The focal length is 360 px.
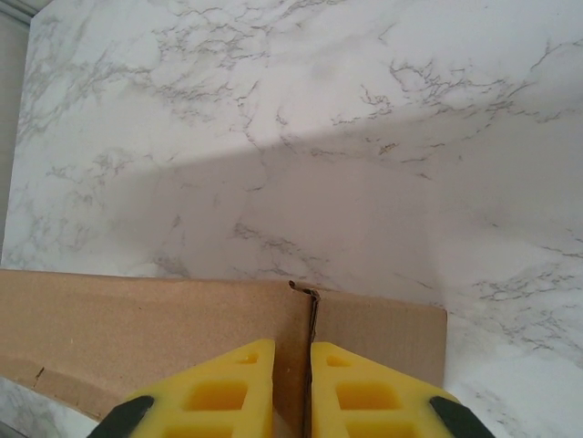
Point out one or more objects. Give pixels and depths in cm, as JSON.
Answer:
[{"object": "box", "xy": [137, 328], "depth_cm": 13.3}]

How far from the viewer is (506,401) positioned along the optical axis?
19.5 centimetres

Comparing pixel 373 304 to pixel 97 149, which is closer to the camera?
pixel 373 304

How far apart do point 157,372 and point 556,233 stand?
20.7 centimetres

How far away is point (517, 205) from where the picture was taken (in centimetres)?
20.4

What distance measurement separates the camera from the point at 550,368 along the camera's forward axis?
0.186m

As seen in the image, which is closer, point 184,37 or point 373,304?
point 373,304

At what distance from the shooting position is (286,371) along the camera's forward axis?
0.091 metres

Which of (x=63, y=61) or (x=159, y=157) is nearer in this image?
(x=159, y=157)

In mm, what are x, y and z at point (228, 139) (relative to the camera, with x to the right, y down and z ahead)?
(-60, -79, 342)

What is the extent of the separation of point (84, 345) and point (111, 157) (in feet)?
1.189

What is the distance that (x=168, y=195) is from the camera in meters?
0.381

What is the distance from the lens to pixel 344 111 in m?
0.275

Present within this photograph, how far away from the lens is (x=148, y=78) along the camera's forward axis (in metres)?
0.431

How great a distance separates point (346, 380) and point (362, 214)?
194mm

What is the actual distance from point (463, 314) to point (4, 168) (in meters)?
0.792

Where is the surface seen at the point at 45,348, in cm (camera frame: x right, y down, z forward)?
(-11.8, 6.0, 17.0)

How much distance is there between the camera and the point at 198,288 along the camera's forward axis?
118 millimetres
